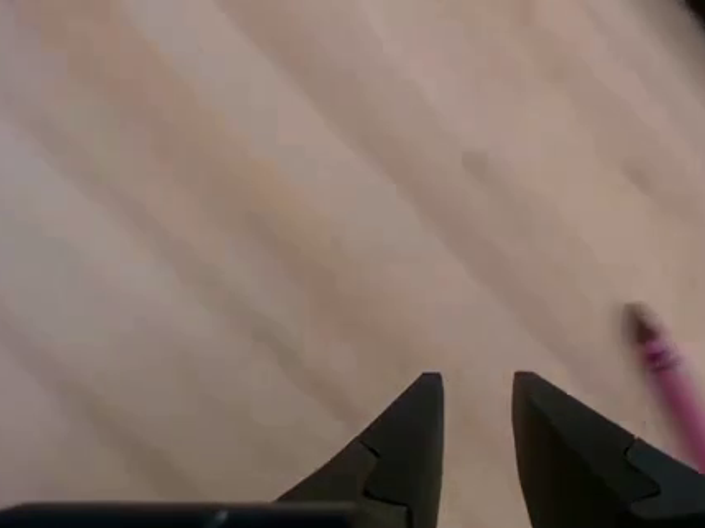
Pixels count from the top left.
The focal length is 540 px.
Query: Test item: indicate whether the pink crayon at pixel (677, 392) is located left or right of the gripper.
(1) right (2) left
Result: 1
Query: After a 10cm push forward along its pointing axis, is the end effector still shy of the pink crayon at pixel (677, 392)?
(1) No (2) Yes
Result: 1
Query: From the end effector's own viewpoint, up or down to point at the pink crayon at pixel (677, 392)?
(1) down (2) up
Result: 1
